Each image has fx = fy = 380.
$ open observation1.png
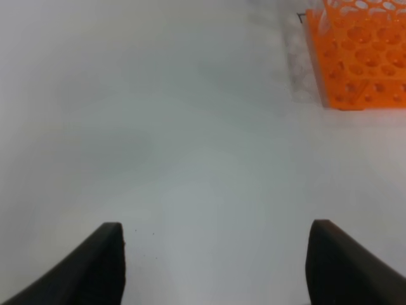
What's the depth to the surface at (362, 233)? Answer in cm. Looks like 36.5 centimetres.
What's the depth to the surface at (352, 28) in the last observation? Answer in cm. Estimated at 43.7 centimetres.
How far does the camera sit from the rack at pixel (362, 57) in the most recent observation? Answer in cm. 42.0 centimetres from the camera.
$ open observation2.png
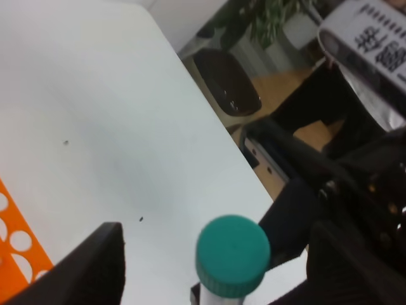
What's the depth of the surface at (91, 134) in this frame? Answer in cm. Estimated at 46.9 centimetres.
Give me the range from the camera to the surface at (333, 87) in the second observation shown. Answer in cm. I'd say 131.1 centimetres.
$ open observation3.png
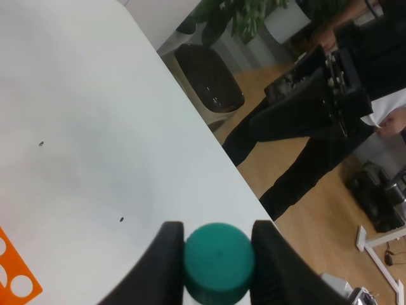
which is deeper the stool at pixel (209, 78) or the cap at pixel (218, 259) That's the stool.
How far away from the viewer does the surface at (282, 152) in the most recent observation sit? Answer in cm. Estimated at 240.5 centimetres.
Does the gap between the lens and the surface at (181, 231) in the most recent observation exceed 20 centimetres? No.
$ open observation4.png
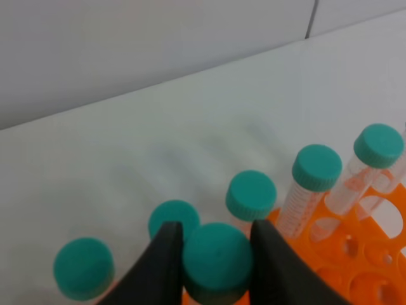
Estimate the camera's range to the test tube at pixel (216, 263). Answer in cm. The test tube at pixel (216, 263) sits about 10.5 centimetres away.
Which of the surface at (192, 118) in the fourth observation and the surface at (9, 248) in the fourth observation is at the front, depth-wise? The surface at (9, 248) in the fourth observation is closest.
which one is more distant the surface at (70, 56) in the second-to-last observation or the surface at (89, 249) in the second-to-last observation the surface at (70, 56) in the second-to-last observation
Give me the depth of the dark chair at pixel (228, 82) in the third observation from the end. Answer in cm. Approximately 141.6 centimetres.
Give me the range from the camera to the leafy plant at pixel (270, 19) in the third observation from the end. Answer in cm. Approximately 138.7 centimetres.
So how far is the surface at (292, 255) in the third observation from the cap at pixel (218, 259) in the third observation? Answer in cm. Roughly 2.0 centimetres in a straight line.
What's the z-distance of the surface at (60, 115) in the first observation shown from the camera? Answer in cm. 41.2 centimetres, roughly.
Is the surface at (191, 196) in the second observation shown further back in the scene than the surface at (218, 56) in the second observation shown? No.
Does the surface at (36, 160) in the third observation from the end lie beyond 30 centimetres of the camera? Yes.
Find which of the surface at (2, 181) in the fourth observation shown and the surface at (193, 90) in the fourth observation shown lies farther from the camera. Probably the surface at (193, 90) in the fourth observation shown.
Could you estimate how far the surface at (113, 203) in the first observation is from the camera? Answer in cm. It's roughly 36.2 centimetres from the lens.
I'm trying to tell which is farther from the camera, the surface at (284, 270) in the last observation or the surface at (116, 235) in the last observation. The surface at (116, 235) in the last observation is more distant.
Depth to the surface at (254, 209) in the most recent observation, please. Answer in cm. Roughly 15.8 centimetres from the viewpoint.
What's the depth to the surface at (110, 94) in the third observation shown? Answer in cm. 55.9 centimetres.
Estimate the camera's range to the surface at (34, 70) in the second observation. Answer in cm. Looks like 45.7 centimetres.
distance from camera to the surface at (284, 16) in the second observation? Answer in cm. Around 143.1 centimetres.
